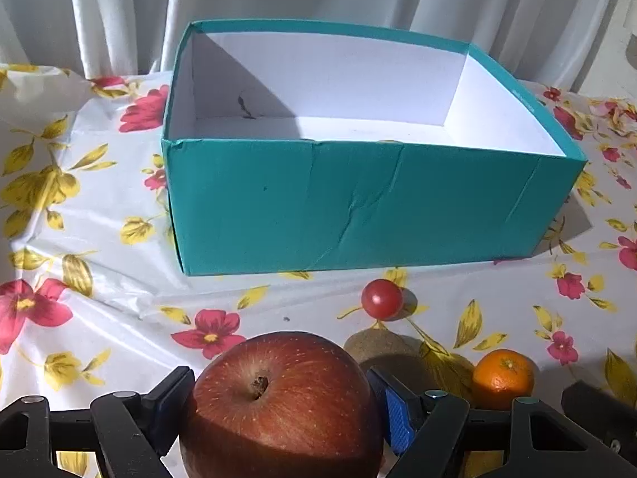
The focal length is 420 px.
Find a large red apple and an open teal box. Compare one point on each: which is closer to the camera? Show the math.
Large red apple: at (283, 413), depth ≈ 10.2 cm
Open teal box: at (367, 200), depth ≈ 24.3 cm
Compare the depths: 10.2 < 24.3
Closer to the camera: large red apple
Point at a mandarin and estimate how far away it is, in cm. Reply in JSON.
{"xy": [503, 379], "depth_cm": 21.2}
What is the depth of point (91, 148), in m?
0.374
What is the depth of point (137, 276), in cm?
28.2
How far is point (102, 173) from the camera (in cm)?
35.1
